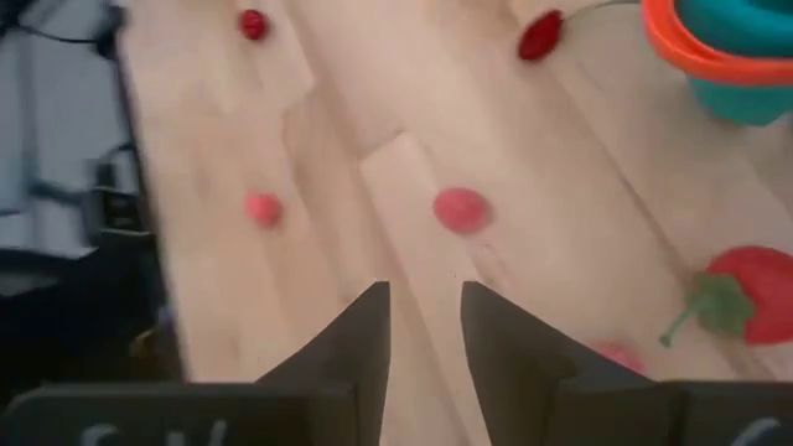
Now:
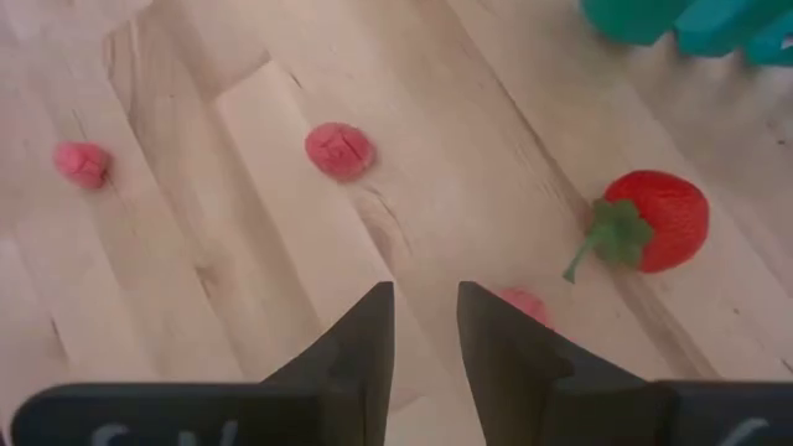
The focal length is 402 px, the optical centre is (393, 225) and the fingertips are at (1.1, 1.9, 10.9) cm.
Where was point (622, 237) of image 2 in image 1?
[724, 308]
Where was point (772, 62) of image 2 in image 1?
out of view
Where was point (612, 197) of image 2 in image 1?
[715, 269]
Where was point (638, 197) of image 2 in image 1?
[740, 271]
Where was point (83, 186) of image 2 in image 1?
[261, 226]
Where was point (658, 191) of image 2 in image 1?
[760, 267]
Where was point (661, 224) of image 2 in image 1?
[763, 300]
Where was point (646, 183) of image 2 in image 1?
[748, 259]
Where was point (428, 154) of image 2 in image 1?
[538, 217]
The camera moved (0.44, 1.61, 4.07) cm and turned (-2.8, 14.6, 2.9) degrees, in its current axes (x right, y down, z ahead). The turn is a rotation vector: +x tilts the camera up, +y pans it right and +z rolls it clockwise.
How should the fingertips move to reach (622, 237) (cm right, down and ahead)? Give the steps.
Match in image 1: (724, 308)
Lens distortion: small
Corrected for the turn = (724, 308) rotated by (2.8, -14.6, -2.9) degrees = (580, 265)
Shift in x = 580 - 622 = -42 px
Pixels from centre = 580 - 393 = 187 px
Depth = (focal length × move right - pixels from centre × move ahead) / shift = (402 × 0.44 - 187 × 4.07) / (-42) = (176.88 - 761.09) / (-42) = -584.21 / (-42) = 13.9 cm
Right of the camera = (x - centre x) × depth / focal length = (622 - 393) × 13.9 / 402 = 7.9 cm
Down from the camera = (y - centre y) × depth / focal length = (237 - 225) × 13.9 / 402 = 0.4 cm
Offset = (right, down, depth) - fingertips = (7.9, 0.4, 13.9) - (1.1, 1.9, 10.9) = (6.8, -1.5, 3.0) cm
Between the fingers? no
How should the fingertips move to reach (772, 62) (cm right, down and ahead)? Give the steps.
Match in image 1: out of view, so can't triangulate
Depth by eye ≈ 15.9 cm
Right of the camera ≈ 15.2 cm
Down from the camera ≈ -6.5 cm
Offset = (right, down, depth) - fingertips = (15.2, -6.5, 15.9) - (1.1, 1.9, 10.9) = (14.1, -8.4, 5.0) cm
Between the fingers? no
